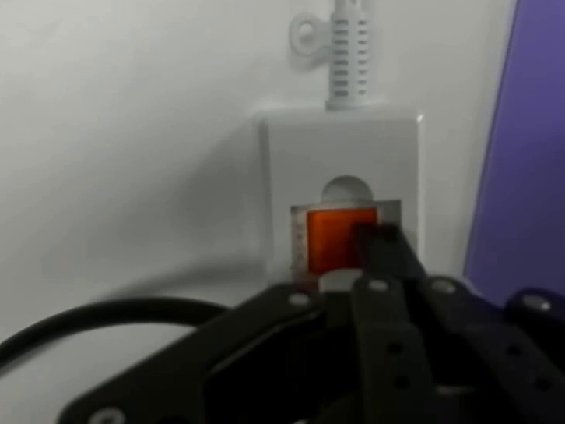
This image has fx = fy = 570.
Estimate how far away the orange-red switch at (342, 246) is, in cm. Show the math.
Physical size ≈ 1.8 cm
Endpoints: (341, 209), (343, 268)
Apparent size = sqrt((343 - 341)^2 + (268 - 209)^2) = 59 px
Depth = focal length * physical size / apparent size = 570 * 1.8 / 59 = 17.4 cm
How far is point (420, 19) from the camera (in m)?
0.20
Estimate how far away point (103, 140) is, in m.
0.20
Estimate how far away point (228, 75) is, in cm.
19.8
